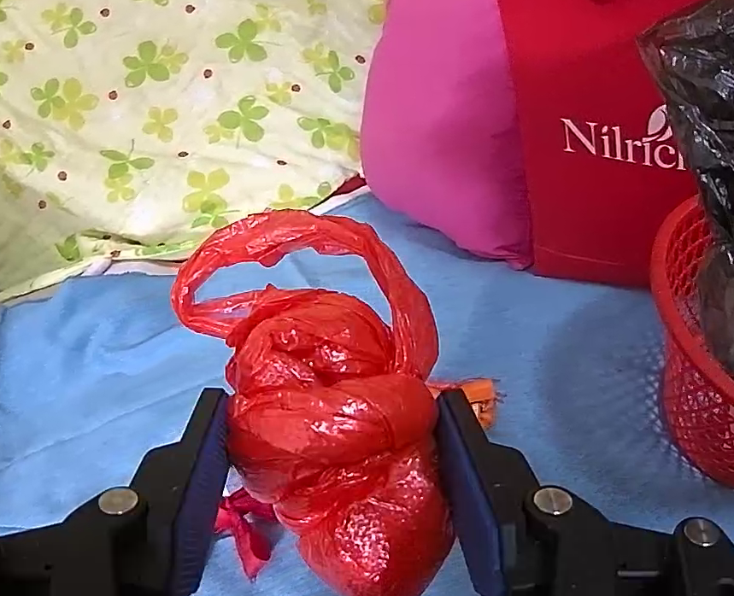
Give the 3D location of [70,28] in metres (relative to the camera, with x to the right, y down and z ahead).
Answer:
(-0.587, -0.537, 0.826)

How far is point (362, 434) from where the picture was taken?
0.334 feet

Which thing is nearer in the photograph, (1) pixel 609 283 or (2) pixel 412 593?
(2) pixel 412 593

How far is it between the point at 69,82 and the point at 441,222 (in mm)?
792

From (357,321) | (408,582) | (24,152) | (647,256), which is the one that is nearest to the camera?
(408,582)

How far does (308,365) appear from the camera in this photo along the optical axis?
11.5 cm

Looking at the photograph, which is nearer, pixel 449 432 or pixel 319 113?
pixel 449 432

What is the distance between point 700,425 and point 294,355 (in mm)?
314

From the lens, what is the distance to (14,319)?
0.688 meters

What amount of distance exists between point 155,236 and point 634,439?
82.2 cm

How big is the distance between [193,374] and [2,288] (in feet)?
2.433

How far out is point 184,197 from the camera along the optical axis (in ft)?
2.975

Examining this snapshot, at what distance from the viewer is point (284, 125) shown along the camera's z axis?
967 millimetres

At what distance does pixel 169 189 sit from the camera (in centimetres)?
90.4

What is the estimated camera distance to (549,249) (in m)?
0.529

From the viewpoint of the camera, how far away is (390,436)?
0.344ft

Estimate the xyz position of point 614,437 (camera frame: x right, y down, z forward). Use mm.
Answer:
(199, 113, 378)
